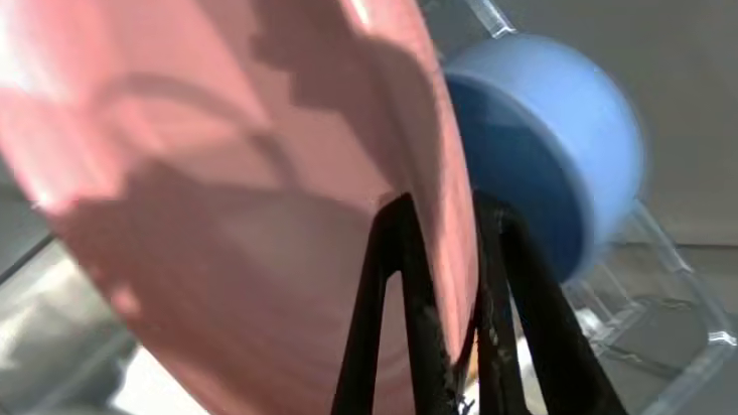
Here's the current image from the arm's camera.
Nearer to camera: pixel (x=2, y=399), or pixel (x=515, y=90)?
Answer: The nearer one is pixel (x=515, y=90).
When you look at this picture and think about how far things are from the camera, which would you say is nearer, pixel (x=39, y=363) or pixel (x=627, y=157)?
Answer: Pixel (x=627, y=157), by the look of it.
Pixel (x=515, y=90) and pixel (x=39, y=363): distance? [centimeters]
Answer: I get 67.1 centimetres.
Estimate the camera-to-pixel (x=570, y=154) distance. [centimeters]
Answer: I'd estimate 24.5 centimetres.
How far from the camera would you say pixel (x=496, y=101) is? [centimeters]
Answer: Its depth is about 25.5 centimetres.
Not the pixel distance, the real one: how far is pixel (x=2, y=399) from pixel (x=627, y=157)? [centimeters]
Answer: Looks like 72.2 centimetres.
